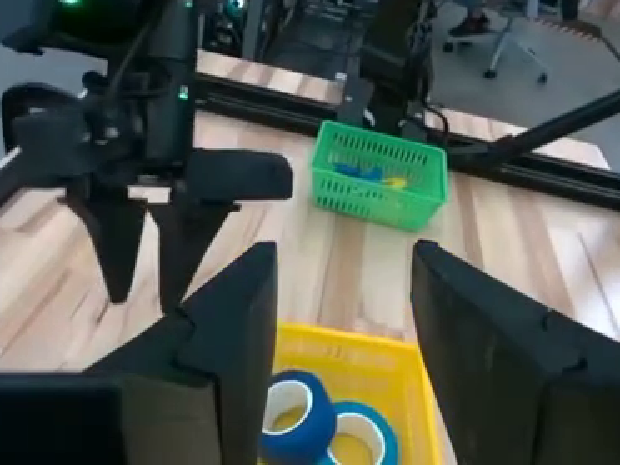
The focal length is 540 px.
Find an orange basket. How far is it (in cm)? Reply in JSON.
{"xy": [367, 367], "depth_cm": 41.2}
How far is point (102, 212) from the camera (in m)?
0.346
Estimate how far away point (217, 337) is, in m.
0.066
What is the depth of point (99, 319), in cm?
43.9
